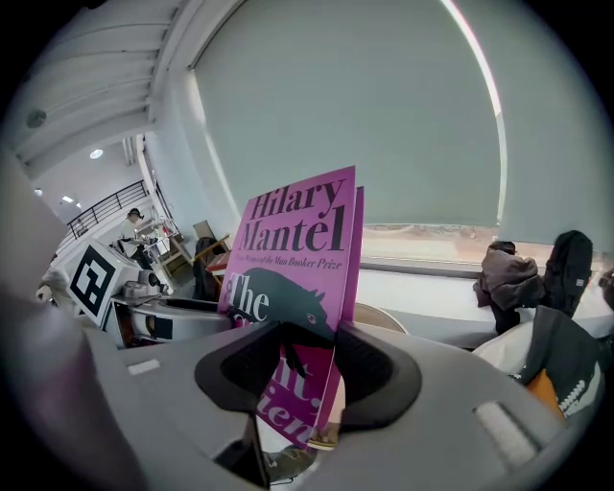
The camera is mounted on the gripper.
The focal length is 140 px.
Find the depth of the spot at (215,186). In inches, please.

43.0

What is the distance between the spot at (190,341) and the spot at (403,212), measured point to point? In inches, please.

29.0

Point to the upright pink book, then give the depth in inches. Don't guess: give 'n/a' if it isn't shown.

(293,253), 4.1in

